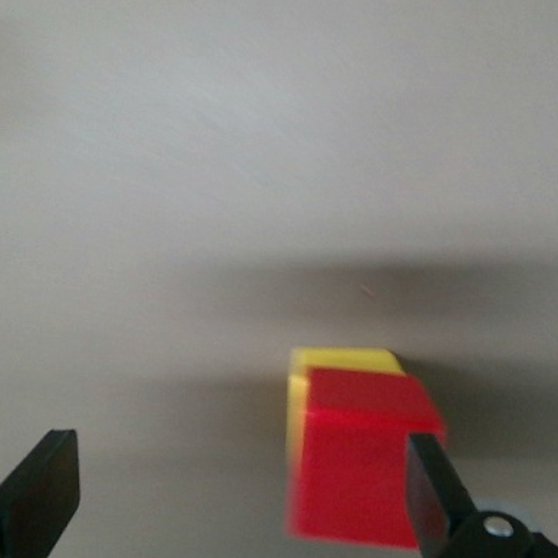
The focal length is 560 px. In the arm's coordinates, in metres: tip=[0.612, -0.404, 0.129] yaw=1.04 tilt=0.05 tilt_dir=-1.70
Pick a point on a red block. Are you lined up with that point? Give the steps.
Red block: at (362, 413)
Where the gripper would land: (270, 326)
Error right in the picture ≈ 0.039 m
Error up in the picture ≈ -0.009 m
Picture right, in the arm's axes = (cos(yaw), sin(yaw)) = (cos(1.04), sin(1.04)) = (0.506, 0.862)
Picture up, in the arm's axes = (-sin(yaw), cos(yaw)) = (-0.862, 0.506)
Move = error right × picture right + error up × picture up = 0.039 × (0.506, 0.862) + (-0.009) × (-0.862, 0.506) = (0.027, 0.029) m
Goal = tip + move = (0.612, -0.404) + (0.027, 0.029) = (0.639, -0.375) m
Length of the move = √(0.027² + 0.029²) = 0.040 m
Lined up (within 0.02 m)? 0.040 ≥ 0.02, so no
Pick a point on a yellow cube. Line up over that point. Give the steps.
Yellow cube: at (377, 360)
Where the gripper would land: (270, 326)
Error right in the picture ≈ 0.055 m
Error up in the picture ≈ -0.016 m
Picture right, in the arm's axes = (cos(yaw), sin(yaw)) = (cos(1.04), sin(1.04)) = (0.506, 0.862)
Picture up, in the arm's axes = (-sin(yaw), cos(yaw)) = (-0.862, 0.506)
Move = error right × picture right + error up × picture up = 0.055 × (0.506, 0.862) + (-0.016) × (-0.862, 0.506) = (0.042, 0.039) m
Goal = tip + move = (0.612, -0.404) + (0.042, 0.039) = (0.654, -0.365) m
Length of the move = √(0.042² + 0.039²) = 0.057 m
Lined up to begin with (within 0.02 m)? 0.057 ≥ 0.02, so no
